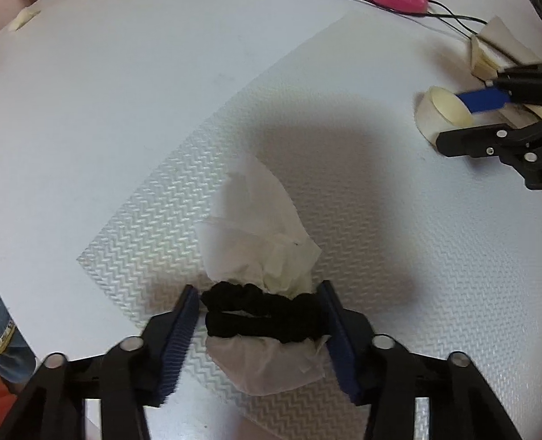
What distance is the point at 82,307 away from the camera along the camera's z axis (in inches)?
4.34

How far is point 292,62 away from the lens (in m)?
0.178

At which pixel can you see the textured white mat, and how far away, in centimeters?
(391, 254), 12.7 centimeters

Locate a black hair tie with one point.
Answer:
(262, 314)

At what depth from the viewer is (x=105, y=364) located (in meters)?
0.059

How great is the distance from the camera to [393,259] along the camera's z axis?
12.6cm

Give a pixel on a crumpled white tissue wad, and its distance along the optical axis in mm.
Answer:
(257,232), 99 mm

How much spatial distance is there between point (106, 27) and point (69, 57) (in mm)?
56

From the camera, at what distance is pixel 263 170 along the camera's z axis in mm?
121

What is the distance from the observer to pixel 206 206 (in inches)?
5.21

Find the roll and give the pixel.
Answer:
(442, 113)

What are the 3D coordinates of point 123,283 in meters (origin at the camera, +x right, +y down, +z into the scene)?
(-0.071, 0.030, 0.116)

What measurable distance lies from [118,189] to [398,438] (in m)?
0.161

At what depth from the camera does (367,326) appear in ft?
0.267

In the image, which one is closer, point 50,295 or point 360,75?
point 50,295

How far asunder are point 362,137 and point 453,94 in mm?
83

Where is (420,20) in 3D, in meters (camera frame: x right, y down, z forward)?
(0.197, -0.255, 0.240)

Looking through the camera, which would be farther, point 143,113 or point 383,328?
point 143,113

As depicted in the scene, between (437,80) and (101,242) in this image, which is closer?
(101,242)

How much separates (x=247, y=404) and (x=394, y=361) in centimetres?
7.0

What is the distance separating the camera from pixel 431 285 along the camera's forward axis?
0.122 metres
